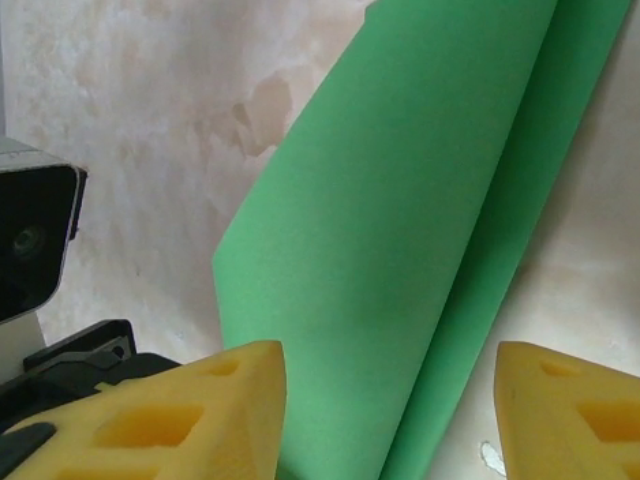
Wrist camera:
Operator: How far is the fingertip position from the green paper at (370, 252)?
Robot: The fingertips are 2.1 centimeters from the green paper at (370, 252).
